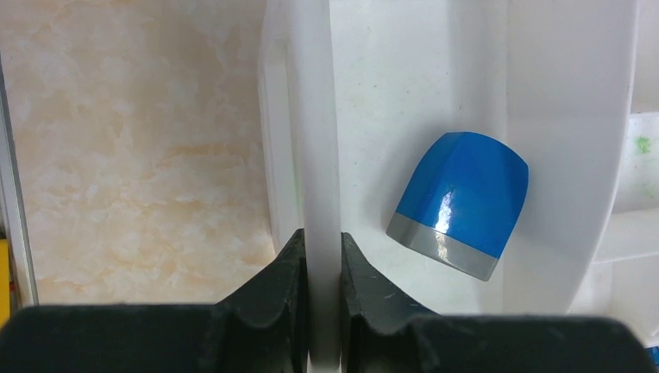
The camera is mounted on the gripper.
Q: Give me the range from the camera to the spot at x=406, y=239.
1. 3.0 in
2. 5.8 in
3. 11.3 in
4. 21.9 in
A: 2
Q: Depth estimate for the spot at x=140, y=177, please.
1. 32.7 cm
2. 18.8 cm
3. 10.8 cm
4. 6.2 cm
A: 1
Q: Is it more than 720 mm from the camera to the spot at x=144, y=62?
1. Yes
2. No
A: 2
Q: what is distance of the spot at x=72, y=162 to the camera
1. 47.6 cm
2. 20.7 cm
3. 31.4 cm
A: 3
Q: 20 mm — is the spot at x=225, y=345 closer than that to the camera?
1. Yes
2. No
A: 2
